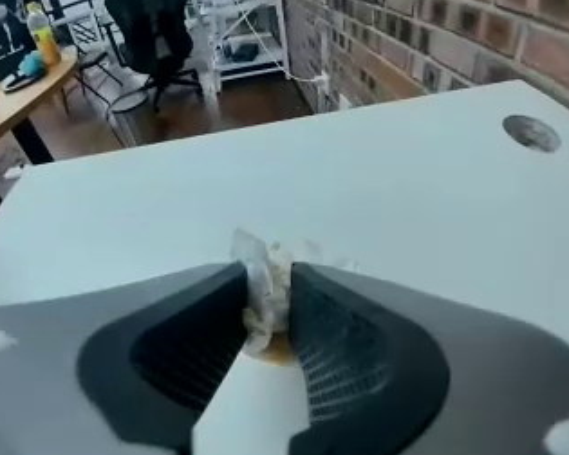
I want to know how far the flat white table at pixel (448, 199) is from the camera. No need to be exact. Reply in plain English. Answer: Its depth is about 17 cm.
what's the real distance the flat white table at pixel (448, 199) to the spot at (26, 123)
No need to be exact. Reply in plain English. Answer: Straight line: 109 cm.
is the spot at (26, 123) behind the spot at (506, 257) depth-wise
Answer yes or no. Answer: yes
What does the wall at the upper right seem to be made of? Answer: It seems to be made of bricks.
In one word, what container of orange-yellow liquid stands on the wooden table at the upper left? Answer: Bottle
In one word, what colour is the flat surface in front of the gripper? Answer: White
